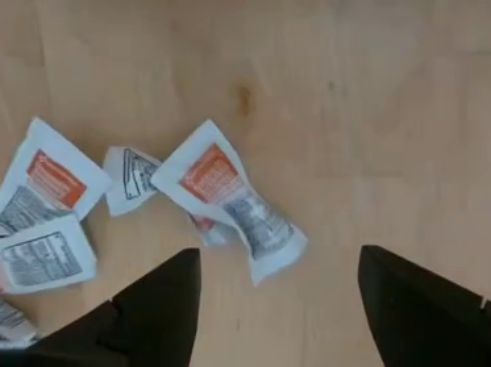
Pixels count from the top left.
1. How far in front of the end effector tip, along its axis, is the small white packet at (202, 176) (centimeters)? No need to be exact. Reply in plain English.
5 cm ahead.
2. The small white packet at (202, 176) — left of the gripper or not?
yes
